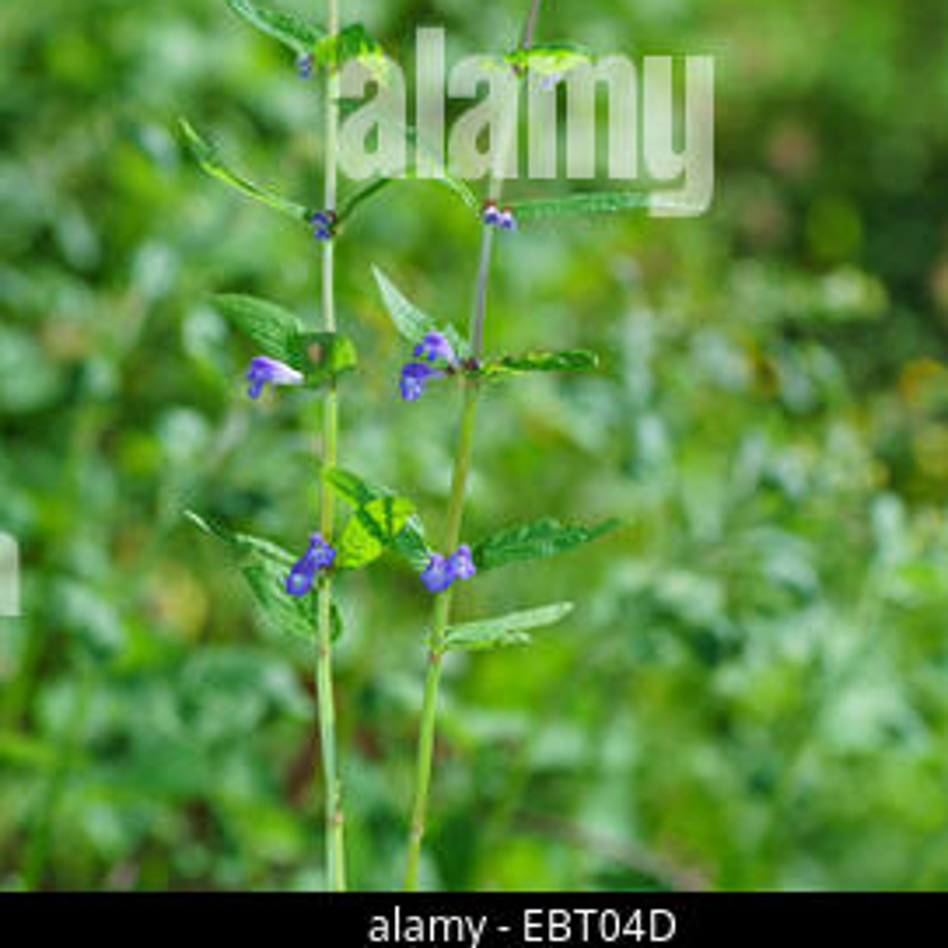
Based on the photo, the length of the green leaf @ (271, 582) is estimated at 5.0 cm.
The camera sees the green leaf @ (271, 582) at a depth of 68.5 cm.
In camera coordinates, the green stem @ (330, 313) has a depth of 69.4 cm.
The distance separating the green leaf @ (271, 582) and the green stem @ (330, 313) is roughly 7.2 cm.
